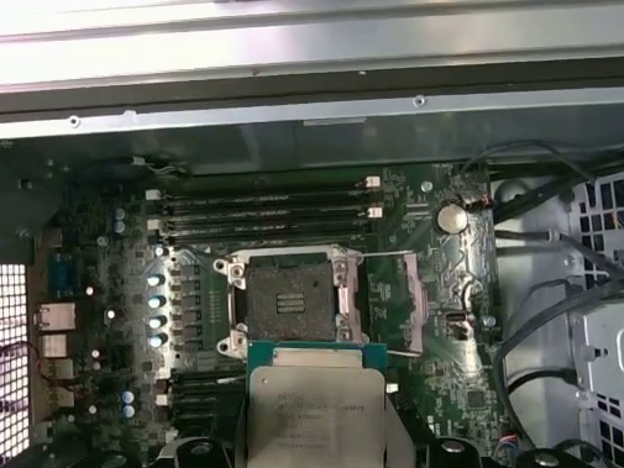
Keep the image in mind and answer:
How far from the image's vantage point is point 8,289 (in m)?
0.276

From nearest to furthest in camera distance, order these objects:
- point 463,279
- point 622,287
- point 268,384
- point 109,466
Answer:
1. point 109,466
2. point 268,384
3. point 622,287
4. point 463,279

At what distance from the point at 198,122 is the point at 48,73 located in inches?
9.68

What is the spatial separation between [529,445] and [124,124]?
311 mm

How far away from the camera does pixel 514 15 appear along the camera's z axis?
0.376 m

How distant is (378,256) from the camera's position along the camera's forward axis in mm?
341

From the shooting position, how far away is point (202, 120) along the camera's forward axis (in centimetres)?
19.2

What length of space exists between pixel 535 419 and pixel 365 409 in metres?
0.252

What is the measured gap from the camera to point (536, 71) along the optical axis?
0.197 metres

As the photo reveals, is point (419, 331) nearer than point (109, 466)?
No

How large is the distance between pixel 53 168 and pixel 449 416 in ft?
0.975

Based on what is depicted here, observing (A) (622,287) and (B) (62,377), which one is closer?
(A) (622,287)

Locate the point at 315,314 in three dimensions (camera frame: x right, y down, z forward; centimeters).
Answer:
(0.2, 5.4, 33.3)

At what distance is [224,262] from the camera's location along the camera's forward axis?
0.336 meters

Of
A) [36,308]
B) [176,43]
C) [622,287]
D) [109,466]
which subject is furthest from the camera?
[176,43]

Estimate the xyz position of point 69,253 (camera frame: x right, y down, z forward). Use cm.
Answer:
(-16.9, 1.4, 33.3)

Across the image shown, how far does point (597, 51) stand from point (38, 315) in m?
0.437

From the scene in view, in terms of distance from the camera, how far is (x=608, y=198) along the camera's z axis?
1.047 feet

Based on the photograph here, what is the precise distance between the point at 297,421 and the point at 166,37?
31.9 cm

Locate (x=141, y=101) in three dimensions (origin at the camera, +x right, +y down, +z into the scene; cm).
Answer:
(-6.8, -5.3, 19.1)

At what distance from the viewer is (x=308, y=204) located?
0.339 metres

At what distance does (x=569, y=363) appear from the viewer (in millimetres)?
353
